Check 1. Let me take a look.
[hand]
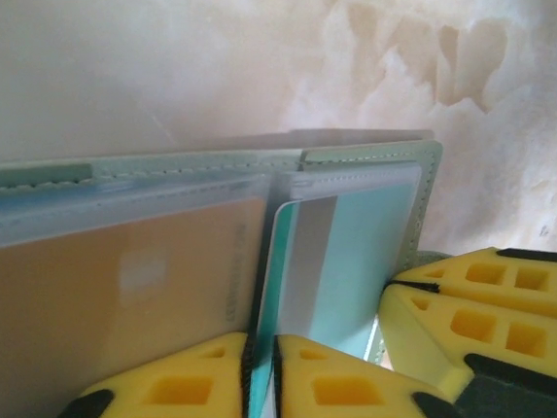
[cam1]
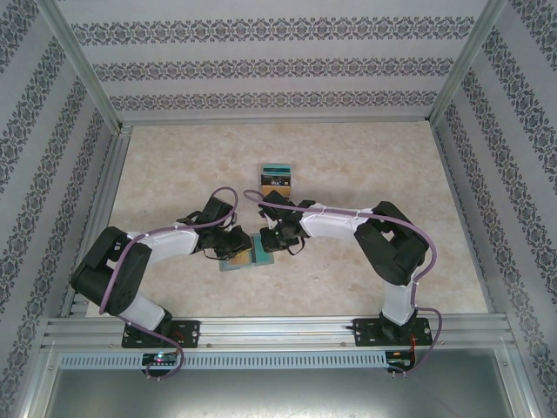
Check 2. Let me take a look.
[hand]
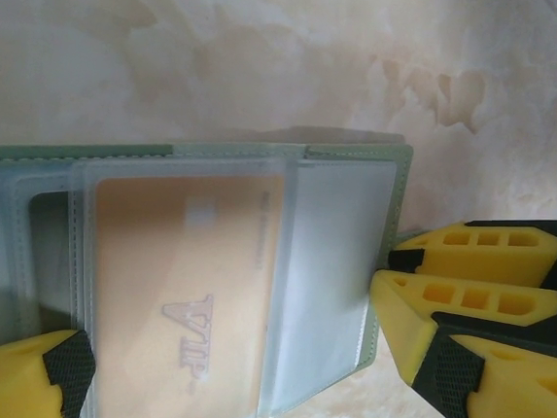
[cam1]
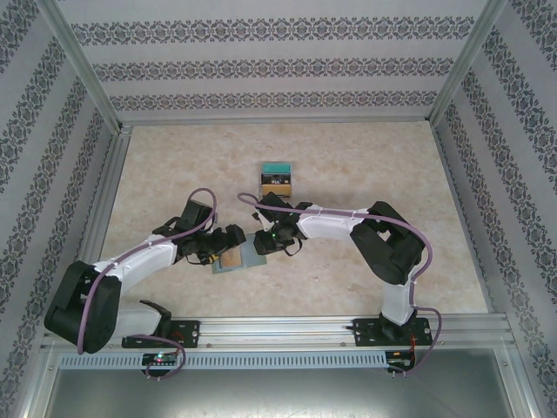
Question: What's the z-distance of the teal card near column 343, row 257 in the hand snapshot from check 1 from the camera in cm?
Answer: 10.5

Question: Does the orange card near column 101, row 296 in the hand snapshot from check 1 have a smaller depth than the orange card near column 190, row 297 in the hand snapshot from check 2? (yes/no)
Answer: Yes

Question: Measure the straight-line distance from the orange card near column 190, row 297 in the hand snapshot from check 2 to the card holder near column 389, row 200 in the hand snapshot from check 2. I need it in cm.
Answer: 9.3

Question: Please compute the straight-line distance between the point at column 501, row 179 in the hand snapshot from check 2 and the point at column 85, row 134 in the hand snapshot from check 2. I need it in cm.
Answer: 22.0

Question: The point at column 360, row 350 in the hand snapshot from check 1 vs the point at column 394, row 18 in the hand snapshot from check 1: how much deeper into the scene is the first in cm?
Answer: 3.8

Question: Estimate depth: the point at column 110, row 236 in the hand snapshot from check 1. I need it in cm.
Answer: 6.5

